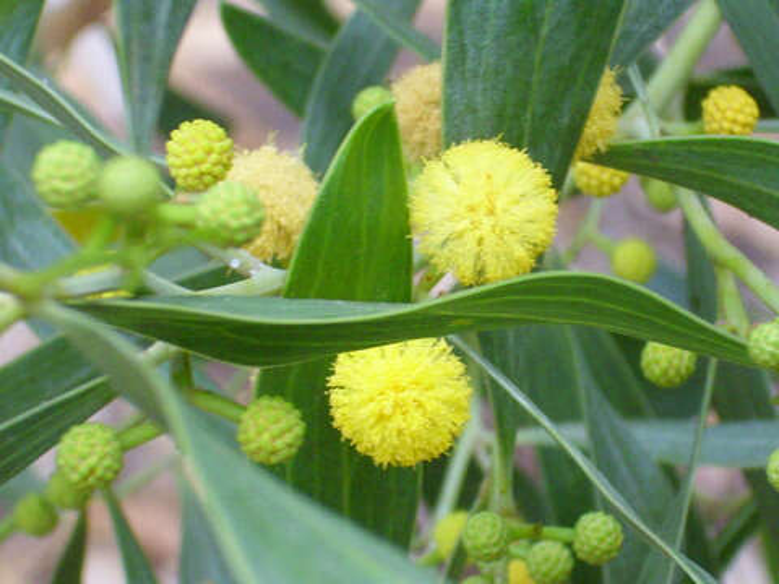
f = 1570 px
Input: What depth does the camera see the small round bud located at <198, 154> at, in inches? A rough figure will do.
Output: 5 in.
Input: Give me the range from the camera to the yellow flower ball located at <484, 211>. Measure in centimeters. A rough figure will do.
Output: 12 cm.
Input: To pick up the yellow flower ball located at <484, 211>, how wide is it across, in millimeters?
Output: 11 mm.
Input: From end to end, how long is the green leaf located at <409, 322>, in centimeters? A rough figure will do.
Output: 5 cm.
